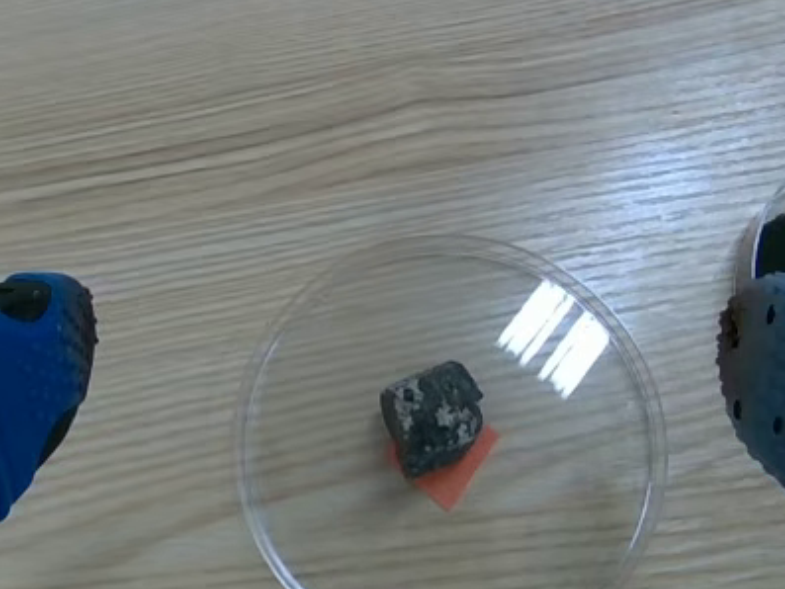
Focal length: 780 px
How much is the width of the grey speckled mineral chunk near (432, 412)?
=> 2.0 cm
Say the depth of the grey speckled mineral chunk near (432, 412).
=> 16.4 cm
